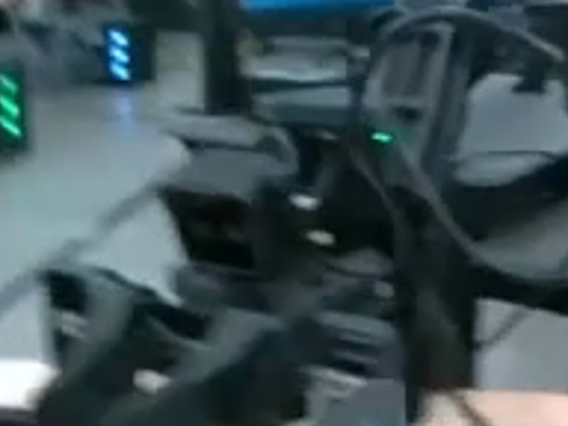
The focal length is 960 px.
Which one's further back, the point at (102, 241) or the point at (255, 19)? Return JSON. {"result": "point at (102, 241)"}
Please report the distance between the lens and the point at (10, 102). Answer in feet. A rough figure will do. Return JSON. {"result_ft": 17}
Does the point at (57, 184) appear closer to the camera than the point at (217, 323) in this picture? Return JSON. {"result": false}
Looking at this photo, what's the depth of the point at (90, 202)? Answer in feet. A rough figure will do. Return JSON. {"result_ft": 15}
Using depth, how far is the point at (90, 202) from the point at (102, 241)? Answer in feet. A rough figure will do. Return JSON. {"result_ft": 2}
